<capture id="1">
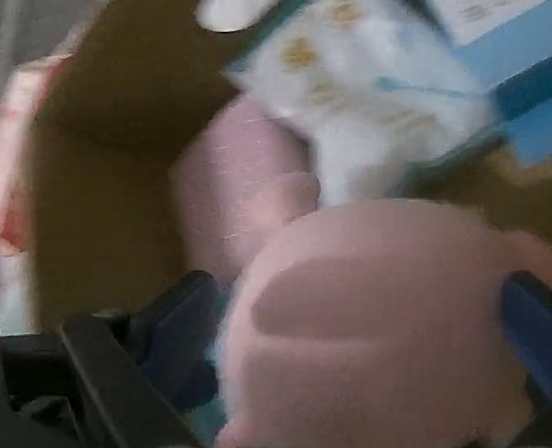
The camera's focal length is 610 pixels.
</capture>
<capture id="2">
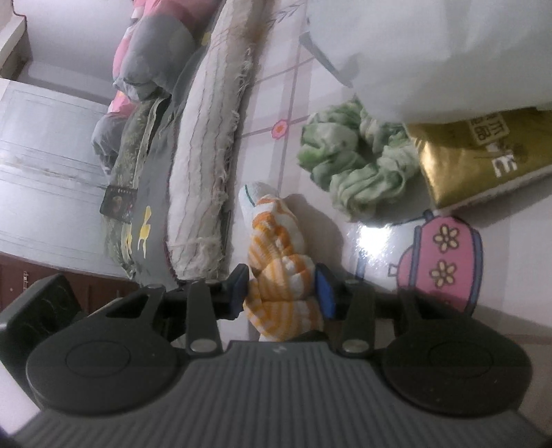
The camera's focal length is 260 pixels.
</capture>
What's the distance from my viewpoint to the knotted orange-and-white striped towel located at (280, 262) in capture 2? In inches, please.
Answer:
roughly 5.0 inches
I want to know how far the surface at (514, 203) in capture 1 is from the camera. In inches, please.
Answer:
roughly 8.3 inches
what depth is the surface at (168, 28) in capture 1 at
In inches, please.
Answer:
roughly 10.6 inches
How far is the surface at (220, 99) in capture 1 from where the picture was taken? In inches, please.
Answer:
roughly 12.2 inches
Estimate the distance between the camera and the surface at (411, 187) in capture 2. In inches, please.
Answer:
roughly 5.4 inches
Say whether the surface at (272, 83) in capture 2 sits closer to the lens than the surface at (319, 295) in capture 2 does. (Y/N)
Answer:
N
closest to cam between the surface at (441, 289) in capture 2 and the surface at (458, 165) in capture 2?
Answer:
the surface at (458, 165) in capture 2
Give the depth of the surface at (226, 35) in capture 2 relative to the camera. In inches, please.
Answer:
roughly 11.3 inches
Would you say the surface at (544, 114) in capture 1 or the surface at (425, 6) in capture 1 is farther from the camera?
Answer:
the surface at (425, 6) in capture 1
